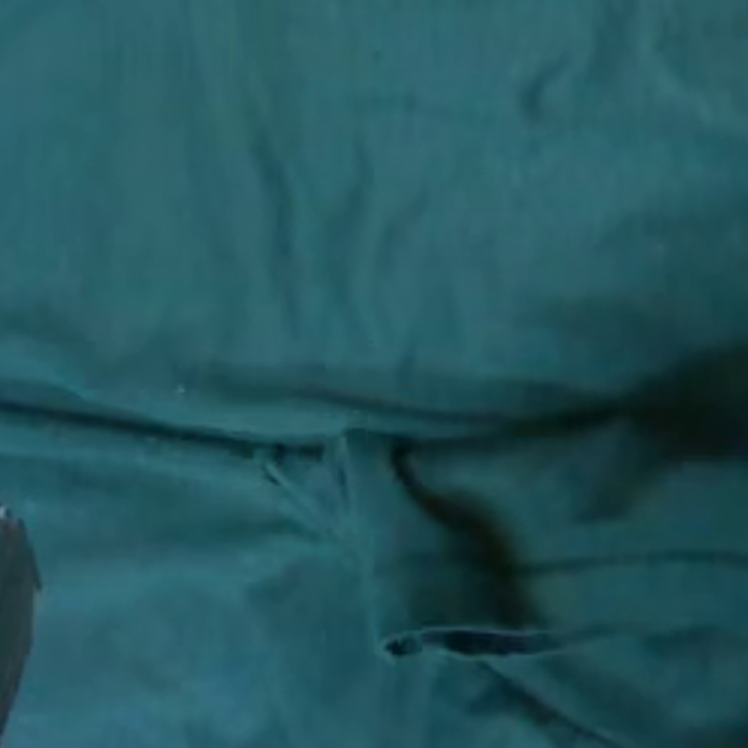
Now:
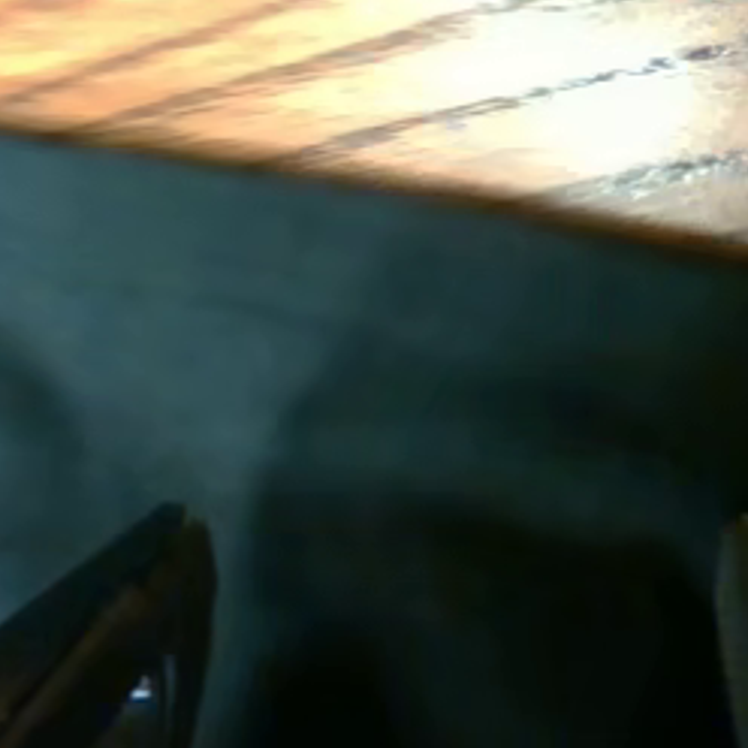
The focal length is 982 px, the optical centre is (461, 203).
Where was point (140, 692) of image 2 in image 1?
on the gripper
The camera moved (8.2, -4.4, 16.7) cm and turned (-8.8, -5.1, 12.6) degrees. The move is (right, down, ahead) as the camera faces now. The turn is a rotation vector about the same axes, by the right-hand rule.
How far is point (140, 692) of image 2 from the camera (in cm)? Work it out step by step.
Match in image 1: it moves with the camera, so can't triangulate
Estimated depth ≈ 7.9 cm
